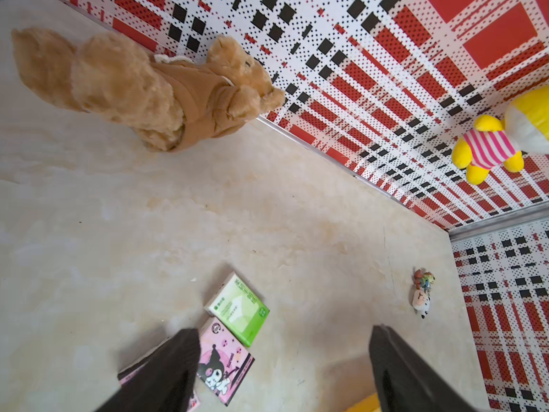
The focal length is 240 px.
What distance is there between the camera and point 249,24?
394 mm

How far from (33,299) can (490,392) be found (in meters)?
1.033

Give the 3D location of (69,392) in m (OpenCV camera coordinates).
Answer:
(-0.192, 0.164, 0.233)

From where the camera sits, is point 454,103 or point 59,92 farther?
point 454,103

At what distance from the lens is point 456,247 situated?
2.745ft

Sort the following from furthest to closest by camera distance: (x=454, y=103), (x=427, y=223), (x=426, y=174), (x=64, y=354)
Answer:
(x=427, y=223) → (x=426, y=174) → (x=454, y=103) → (x=64, y=354)

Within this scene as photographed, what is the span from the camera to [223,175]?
16.03 inches

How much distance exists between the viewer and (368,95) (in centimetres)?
47.4

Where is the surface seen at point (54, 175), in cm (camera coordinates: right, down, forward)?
(-25.3, -3.3, 28.4)

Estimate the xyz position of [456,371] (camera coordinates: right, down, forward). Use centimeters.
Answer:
(44.5, 37.9, 56.8)

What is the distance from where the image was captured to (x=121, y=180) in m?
0.320

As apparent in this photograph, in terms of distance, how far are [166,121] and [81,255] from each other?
0.553 ft

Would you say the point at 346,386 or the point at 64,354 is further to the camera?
the point at 346,386

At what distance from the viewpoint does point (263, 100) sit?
369mm

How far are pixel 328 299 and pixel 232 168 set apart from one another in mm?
280

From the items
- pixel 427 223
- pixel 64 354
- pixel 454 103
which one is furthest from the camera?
pixel 427 223

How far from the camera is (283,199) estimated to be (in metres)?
0.459

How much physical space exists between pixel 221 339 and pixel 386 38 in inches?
19.08

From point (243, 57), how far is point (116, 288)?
0.339 meters

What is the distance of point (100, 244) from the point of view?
0.285 m

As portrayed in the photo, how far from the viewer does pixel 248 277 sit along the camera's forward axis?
366 mm

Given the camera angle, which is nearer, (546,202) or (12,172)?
(12,172)

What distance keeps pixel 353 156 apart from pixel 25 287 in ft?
2.064
